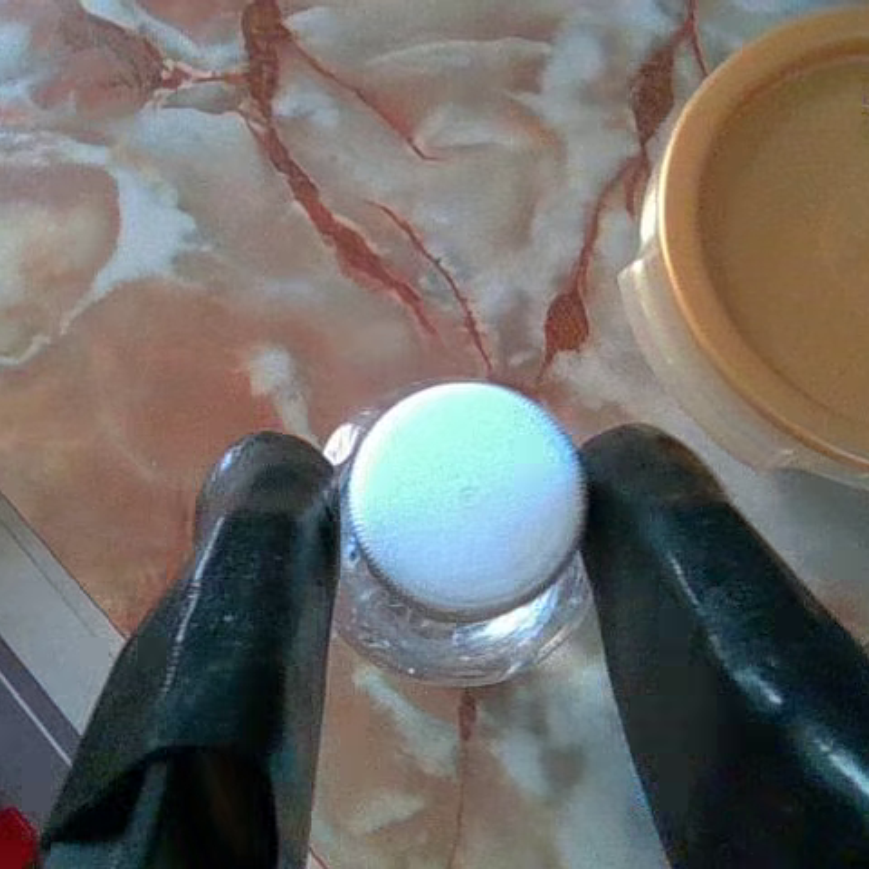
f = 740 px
Give me the width of the white cap, please. Answer: 0.028 m
